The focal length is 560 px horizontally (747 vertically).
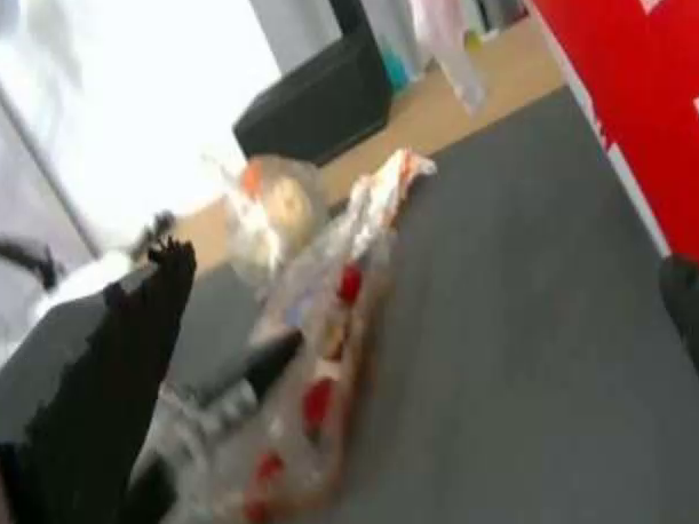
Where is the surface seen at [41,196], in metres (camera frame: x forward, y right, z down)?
(1.123, -0.600, -0.097)

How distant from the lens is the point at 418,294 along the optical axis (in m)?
0.426

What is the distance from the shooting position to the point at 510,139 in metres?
0.519

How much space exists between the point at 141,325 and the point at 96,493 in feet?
0.080

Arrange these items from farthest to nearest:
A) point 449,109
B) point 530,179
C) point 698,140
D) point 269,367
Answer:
point 449,109, point 530,179, point 269,367, point 698,140

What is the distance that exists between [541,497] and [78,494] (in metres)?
0.220

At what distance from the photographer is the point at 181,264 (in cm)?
12.2

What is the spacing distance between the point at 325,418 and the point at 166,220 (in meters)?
0.832

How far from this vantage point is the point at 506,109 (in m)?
0.572

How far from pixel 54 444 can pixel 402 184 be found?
0.480m

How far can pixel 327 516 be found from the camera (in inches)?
12.66

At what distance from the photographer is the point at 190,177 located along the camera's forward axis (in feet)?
3.449

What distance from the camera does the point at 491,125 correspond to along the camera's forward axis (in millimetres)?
561

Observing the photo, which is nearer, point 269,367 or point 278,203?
point 269,367

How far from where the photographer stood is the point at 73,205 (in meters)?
1.169

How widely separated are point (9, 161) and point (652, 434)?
3.895 feet

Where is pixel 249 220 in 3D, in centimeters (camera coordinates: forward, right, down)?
(53.8, -9.4, -3.0)

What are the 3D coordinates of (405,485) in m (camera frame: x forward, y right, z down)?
(0.305, 0.031, 0.092)

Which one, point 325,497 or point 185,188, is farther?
point 185,188

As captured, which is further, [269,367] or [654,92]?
[269,367]

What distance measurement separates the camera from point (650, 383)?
0.260m

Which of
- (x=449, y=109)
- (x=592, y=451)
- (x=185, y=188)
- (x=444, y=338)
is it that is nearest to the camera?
(x=592, y=451)

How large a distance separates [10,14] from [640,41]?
0.951m
